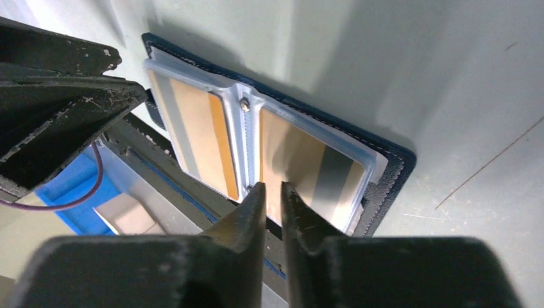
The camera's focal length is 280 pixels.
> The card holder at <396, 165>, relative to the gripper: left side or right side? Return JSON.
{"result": "right"}
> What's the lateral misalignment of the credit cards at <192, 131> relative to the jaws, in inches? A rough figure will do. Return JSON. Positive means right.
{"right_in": -2}
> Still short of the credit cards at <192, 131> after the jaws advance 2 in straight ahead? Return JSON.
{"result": false}
